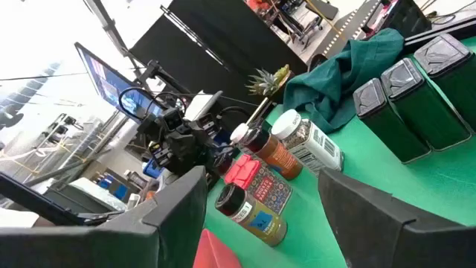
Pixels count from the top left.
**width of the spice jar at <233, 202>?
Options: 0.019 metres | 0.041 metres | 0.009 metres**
0.041 metres

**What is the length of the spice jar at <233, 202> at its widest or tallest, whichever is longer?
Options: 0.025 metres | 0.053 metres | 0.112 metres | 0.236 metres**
0.112 metres

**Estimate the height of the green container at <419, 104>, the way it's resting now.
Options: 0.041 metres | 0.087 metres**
0.087 metres

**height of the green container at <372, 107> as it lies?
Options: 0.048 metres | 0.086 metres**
0.086 metres

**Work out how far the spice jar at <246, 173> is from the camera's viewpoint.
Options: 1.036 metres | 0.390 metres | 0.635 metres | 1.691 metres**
0.390 metres

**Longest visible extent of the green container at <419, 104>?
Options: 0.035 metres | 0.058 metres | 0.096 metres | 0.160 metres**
0.096 metres

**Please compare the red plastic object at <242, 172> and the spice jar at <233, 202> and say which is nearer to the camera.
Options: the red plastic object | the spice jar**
the spice jar

